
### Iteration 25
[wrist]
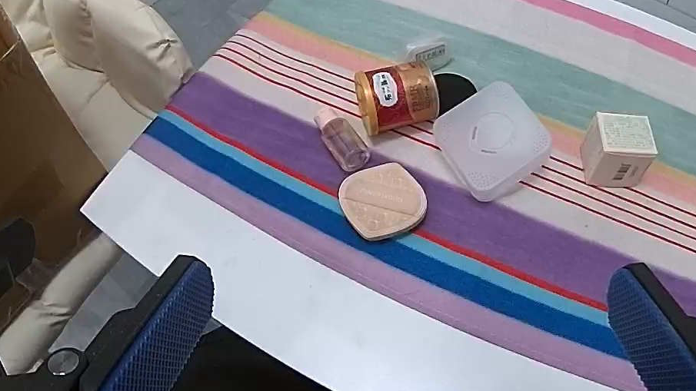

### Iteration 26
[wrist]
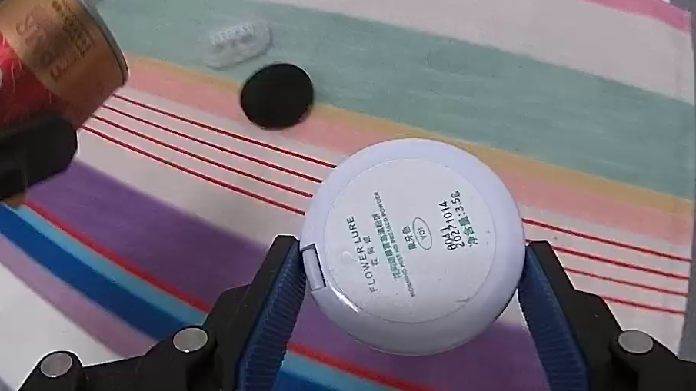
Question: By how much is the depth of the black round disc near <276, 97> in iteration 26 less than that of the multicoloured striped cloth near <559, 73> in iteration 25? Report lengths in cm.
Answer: 14.8


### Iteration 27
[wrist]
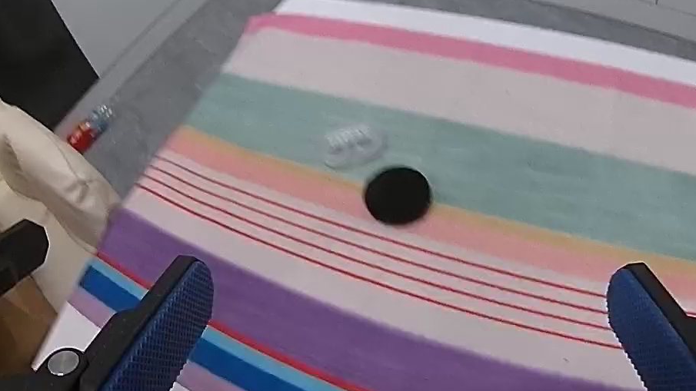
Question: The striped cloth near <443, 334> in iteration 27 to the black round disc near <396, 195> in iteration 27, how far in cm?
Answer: 12.0

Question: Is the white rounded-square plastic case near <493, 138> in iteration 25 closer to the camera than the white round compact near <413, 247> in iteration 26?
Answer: No.

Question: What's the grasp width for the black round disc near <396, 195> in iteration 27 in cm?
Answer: 5.3

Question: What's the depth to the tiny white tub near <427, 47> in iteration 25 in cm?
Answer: 45.7

